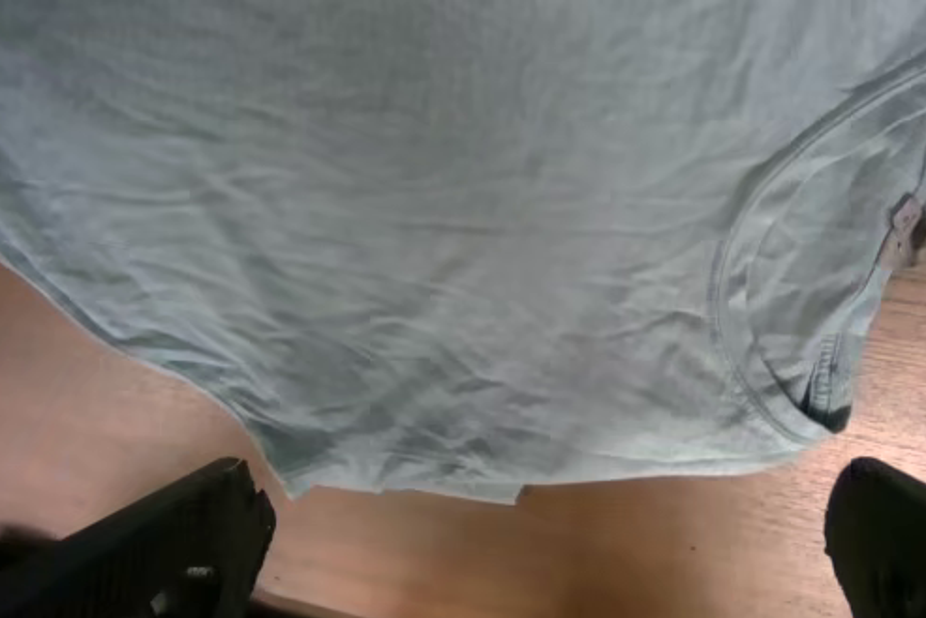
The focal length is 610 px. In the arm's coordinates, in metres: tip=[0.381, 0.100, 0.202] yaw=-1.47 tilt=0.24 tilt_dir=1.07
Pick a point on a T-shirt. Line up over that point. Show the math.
T-shirt: pixel (498, 231)
Spot straight below the gripper: (635, 281)
Gap right in the image ~ -0.069 m
Gap up in the image ~ 0.022 m
Image right, in the arm's axes = (cos(yaw), sin(yaw)) = (cos(-1.47), sin(-1.47)) = (0.101, -0.995)
Image up, in the arm's axes = (-sin(yaw), cos(yaw)) = (0.995, 0.101)
Move = gap right * image right + gap up * image up = -0.069 * (0.101, -0.995) + 0.022 * (0.995, 0.101) = (0.015, 0.071) m
Target = tip + move = (0.381, 0.100) + (0.015, 0.071) = (0.396, 0.171) m
Distance to move = sqrt(0.015**2 + 0.071**2) = 0.073 m
Lined up before the move (within 0.02 m)? 0.073 >= 0.02, so no
